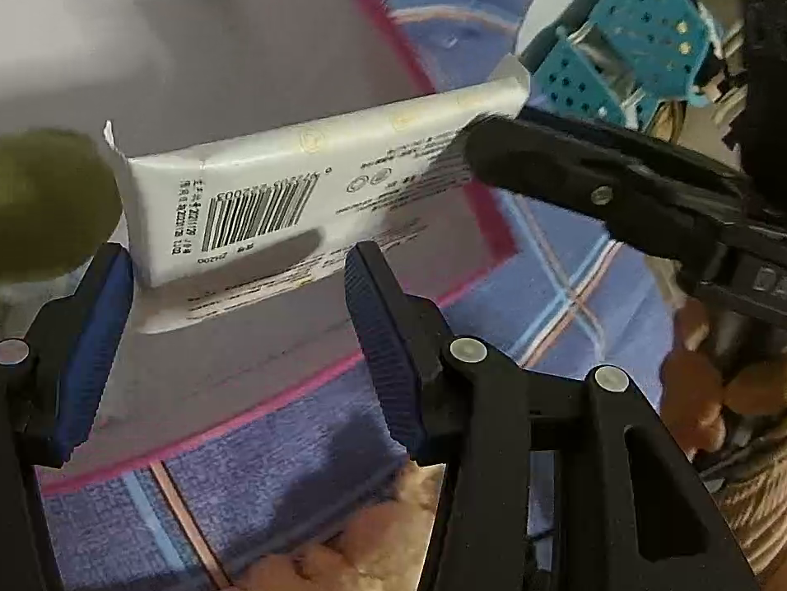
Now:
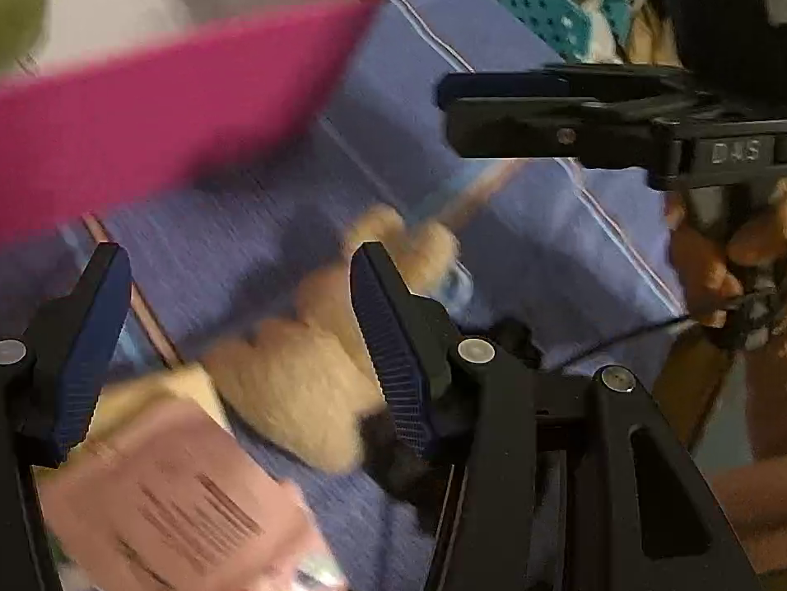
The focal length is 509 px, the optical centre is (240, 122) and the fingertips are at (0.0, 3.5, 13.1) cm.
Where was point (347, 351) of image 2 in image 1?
out of view
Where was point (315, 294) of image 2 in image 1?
[367, 541]
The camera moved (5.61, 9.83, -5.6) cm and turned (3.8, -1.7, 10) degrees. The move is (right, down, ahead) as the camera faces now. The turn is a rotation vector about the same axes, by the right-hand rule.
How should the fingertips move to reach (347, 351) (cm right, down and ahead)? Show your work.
Match in image 1: out of view, so can't triangulate
Depth ~ 17.4 cm
Right of the camera ~ 4.0 cm
Down from the camera ~ 8.6 cm
From the fingertips = (right, down, depth) - fingertips = (4.0, 8.6, 17.4) - (0.0, 3.5, 13.1) = (4.0, 5.1, 4.3) cm
Between the fingers? no
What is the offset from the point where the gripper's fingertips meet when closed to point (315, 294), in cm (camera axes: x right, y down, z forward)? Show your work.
Match in image 1: (367, 541)
Lens distortion: too large to triangulate
Depth ~ 19.5 cm
Right of the camera ~ 3.0 cm
Down from the camera ~ 6.9 cm
From the fingertips = (right, down, depth) - fingertips = (3.0, 6.9, 19.5) - (0.0, 3.5, 13.1) = (3.0, 3.4, 6.4) cm
Between the fingers? no
